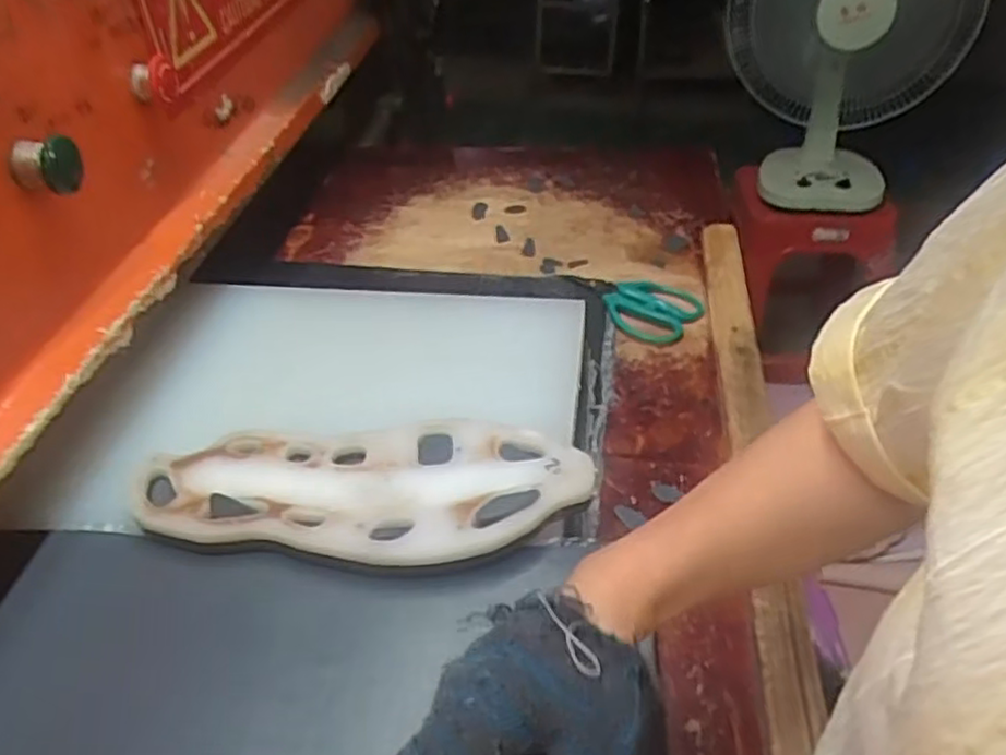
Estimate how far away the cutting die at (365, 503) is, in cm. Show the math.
Edge pixels: (132, 492), (595, 492)
Physical span ≈ 29.5 cm
Apparent span = 595 − 132 = 463 px
Focal length ≈ 780 px
Depth = focal length × physical span / apparent span = 780 × 29.5 / 463 = 49.7 cm
